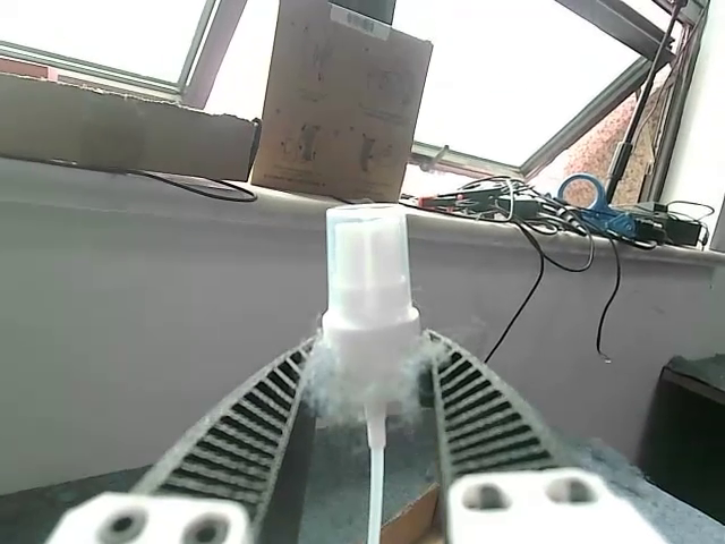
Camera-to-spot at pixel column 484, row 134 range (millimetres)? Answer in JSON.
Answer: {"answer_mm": 1565}
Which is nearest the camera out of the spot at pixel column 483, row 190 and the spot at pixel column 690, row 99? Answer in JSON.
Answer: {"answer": "spot at pixel column 483, row 190"}
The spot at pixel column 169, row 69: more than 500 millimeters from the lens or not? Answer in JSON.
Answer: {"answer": true}
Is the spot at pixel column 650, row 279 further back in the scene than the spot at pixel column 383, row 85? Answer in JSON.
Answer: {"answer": true}
